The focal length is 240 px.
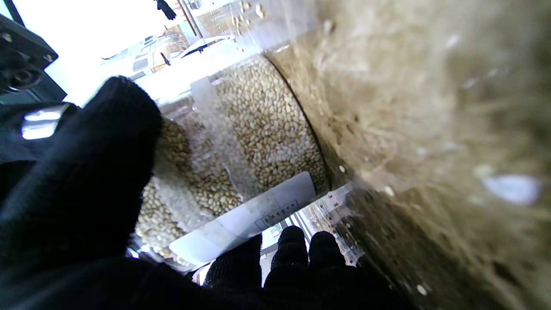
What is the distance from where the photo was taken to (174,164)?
82 mm

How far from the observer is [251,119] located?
85 millimetres

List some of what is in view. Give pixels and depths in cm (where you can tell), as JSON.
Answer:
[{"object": "white label", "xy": [245, 219], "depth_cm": 9.0}, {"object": "clear airtight container", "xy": [240, 142]}]

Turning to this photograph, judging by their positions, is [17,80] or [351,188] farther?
[17,80]

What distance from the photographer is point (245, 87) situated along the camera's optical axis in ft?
0.289

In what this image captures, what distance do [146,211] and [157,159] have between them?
0.018 meters

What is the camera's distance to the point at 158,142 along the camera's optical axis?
82 mm

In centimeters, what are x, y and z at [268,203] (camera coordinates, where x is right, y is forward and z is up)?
(-0.4, 9.0, -1.7)

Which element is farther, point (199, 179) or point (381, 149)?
point (199, 179)

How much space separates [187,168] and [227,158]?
1.4 centimetres

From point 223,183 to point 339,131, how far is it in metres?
0.044

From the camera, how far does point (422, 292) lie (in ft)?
0.229

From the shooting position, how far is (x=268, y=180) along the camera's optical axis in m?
0.086

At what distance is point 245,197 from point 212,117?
0.031 m

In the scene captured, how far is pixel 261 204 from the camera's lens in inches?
3.51

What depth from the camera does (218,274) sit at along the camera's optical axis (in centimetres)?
10.2

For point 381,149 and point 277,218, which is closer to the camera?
point 381,149

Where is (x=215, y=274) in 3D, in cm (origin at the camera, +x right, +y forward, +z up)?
(-2.8, 10.3, -5.1)
